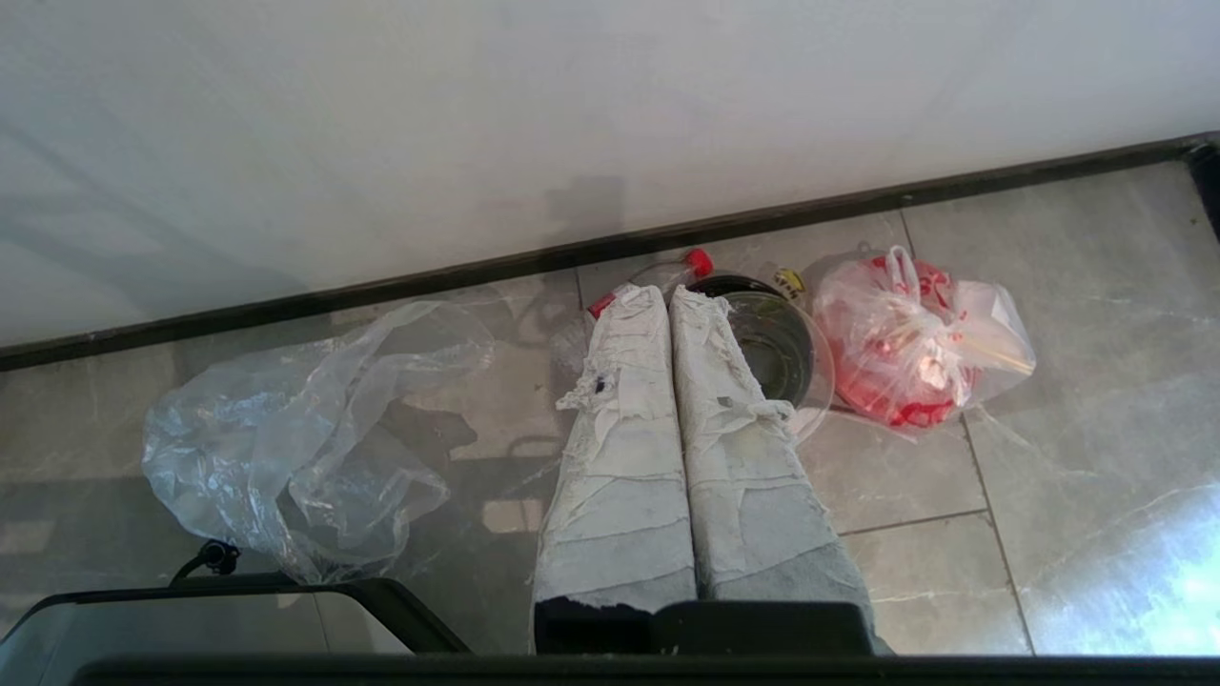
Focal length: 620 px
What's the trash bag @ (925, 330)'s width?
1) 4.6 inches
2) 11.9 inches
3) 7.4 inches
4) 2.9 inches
3)
